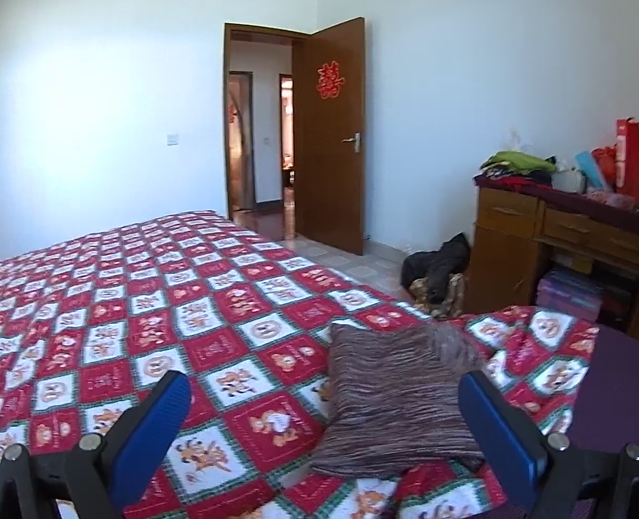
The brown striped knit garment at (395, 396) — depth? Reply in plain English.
It's 0.32 m away.

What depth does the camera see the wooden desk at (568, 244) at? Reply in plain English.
The depth is 0.96 m.

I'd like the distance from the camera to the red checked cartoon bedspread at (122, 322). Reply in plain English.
Around 0.55 m.

